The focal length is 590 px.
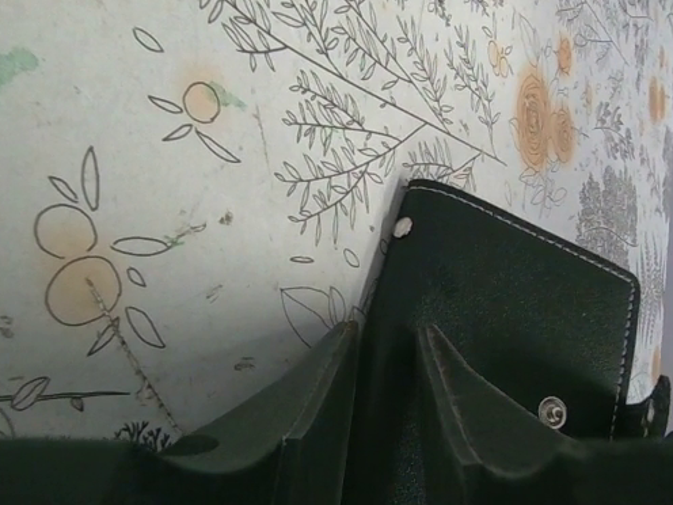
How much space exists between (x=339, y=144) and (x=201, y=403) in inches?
2.76

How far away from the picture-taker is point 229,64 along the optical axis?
0.395 feet

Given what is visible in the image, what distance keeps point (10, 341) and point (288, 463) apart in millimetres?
49

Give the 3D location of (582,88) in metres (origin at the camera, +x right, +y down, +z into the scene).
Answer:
(0.134, -0.089, 0.305)

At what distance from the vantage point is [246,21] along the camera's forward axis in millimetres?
123

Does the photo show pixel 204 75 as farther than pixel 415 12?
No

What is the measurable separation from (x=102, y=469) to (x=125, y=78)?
8.4 centimetres

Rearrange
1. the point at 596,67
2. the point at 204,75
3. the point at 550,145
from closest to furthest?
the point at 204,75 < the point at 550,145 < the point at 596,67

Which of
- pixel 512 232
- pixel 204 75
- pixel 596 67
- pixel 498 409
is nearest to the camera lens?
pixel 498 409

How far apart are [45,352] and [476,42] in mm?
172

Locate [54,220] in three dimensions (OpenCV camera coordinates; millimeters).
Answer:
(-43, -5, 95)

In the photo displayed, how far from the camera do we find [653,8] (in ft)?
1.472

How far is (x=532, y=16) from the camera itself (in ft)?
0.808

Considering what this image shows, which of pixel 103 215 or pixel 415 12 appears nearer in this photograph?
pixel 103 215

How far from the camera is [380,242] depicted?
0.163 metres

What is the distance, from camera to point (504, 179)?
0.228 metres

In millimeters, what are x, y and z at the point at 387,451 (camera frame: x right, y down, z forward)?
(13, 48, 141)

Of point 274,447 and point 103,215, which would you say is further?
point 103,215

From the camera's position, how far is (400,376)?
14.8cm

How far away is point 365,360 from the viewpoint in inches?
5.80

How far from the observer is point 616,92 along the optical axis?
0.365 m

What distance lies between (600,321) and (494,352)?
3.8 centimetres

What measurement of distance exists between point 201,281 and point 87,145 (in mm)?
32
